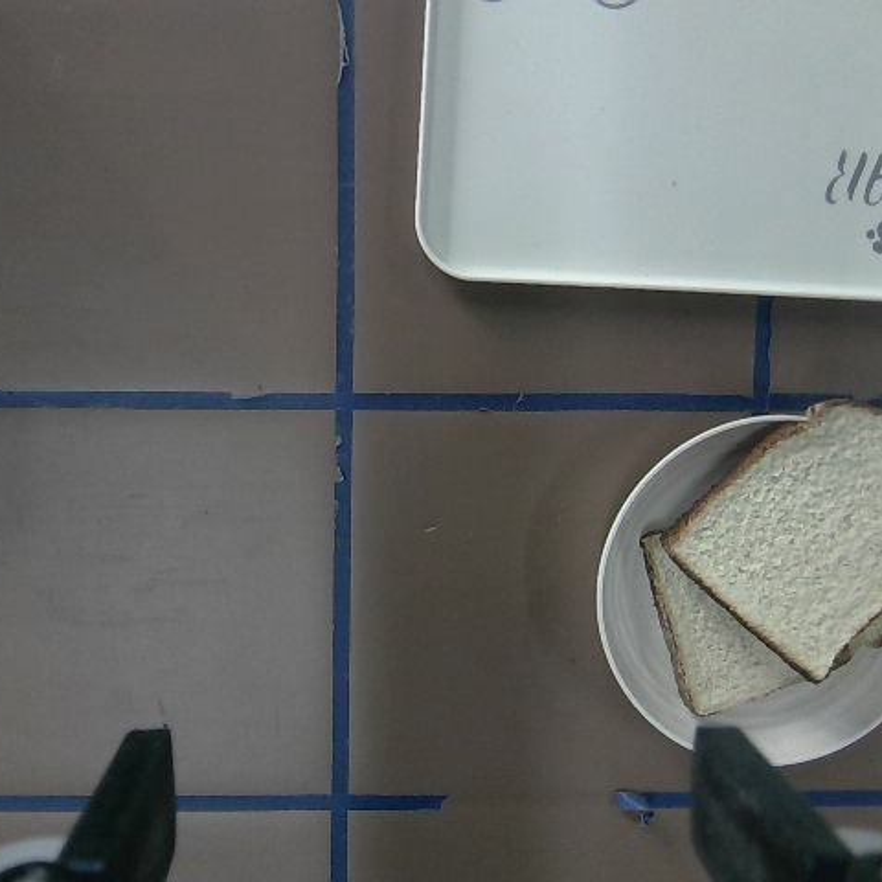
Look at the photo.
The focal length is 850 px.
- To centre the plate at x=805, y=721 in the photo, should the camera be panned left or right?
- Right.
- Would the horizontal pixel coordinate of the centre be larger than that of the plate at x=805, y=721?
- No.
